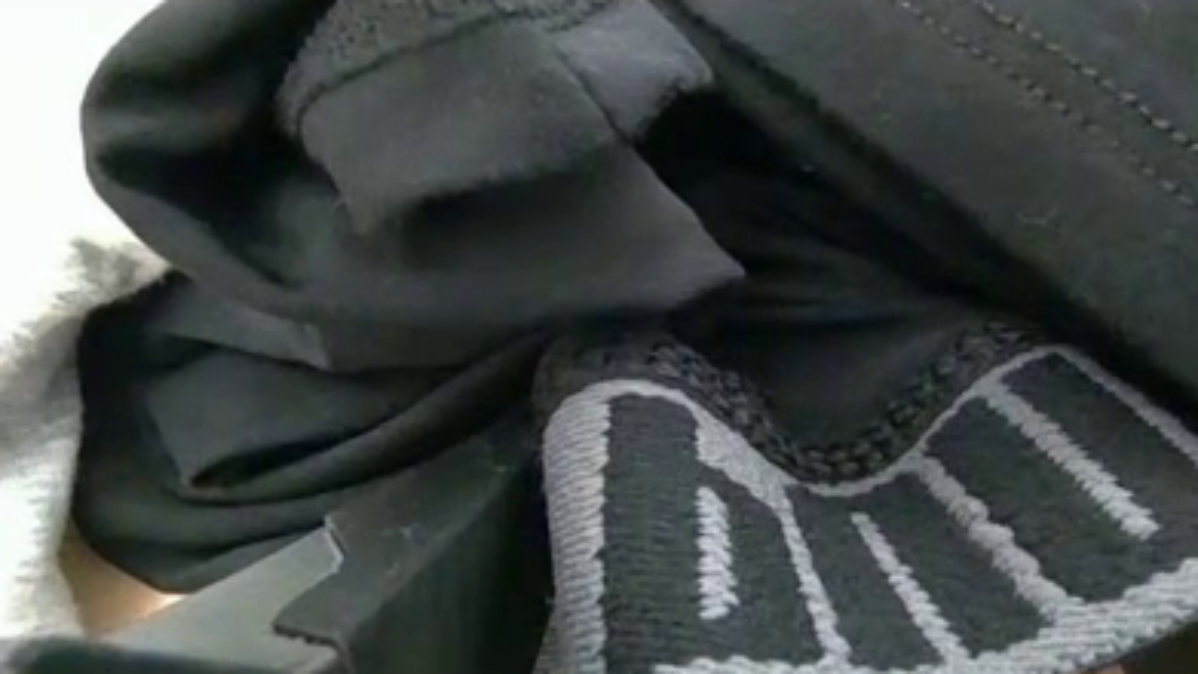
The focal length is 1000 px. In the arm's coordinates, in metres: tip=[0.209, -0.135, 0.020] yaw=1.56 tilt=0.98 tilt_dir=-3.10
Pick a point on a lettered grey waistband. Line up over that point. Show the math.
Lettered grey waistband: pixel (969, 543)
Going straight down, the gripper lands at: (823, 449)
Error right in the picture ≈ 0.010 m
Error up in the picture ≈ -0.021 m
Picture right, in the arm's axes = (cos(yaw), sin(yaw)) = (cos(1.56), sin(1.56)) = (0.011, 1.000)
Picture up, in the arm's axes = (-sin(yaw), cos(yaw)) = (-1.000, 0.011)
Move = error right · picture right + error up · picture up = 0.010 · (0.011, 1.000) + (-0.021) · (-1.000, 0.011) = (0.021, 0.010) m
New position = tip + move = (0.209, -0.135) + (0.021, 0.010) = (0.230, -0.125) m
Length of the move = √(0.021² + 0.010²) = 0.023 m
Lined up before the move (within 0.02 m)? 0.023 ≥ 0.02, so no
